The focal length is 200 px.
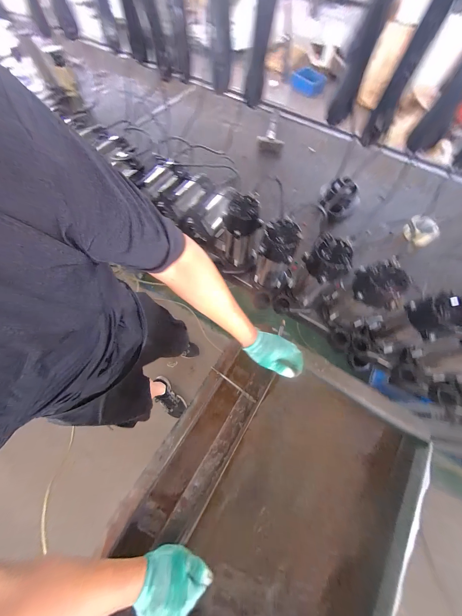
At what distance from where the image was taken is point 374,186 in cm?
81.1

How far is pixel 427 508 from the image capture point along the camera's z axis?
879 millimetres

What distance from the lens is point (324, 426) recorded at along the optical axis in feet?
2.187

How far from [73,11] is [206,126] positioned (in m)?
0.530

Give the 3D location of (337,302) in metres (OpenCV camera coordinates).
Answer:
(0.322, -0.018, 0.610)

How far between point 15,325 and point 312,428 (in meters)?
0.783

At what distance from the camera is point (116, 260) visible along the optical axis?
27.7cm

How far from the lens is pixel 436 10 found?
0.328 m

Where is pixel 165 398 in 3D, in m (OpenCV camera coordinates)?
(-0.377, 0.523, 1.162)

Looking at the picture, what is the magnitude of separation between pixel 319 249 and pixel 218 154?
0.627 meters

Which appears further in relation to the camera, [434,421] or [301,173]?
[301,173]

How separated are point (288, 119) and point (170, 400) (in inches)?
66.01

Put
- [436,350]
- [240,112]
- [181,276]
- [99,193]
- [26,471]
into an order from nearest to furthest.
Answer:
1. [99,193]
2. [181,276]
3. [436,350]
4. [26,471]
5. [240,112]

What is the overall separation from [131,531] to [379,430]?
725mm

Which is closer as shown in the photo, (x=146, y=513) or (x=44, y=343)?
(x=44, y=343)

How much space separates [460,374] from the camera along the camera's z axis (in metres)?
0.505

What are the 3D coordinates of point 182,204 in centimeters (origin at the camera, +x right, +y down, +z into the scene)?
(-16.2, -34.6, 67.3)

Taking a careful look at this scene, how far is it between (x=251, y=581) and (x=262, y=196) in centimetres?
120.5

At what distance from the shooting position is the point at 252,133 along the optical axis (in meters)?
1.019

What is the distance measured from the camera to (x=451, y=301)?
0.408 m

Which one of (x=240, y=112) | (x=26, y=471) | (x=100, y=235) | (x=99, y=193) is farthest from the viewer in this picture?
(x=240, y=112)

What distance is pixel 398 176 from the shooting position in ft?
2.507

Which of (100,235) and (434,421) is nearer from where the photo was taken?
(100,235)
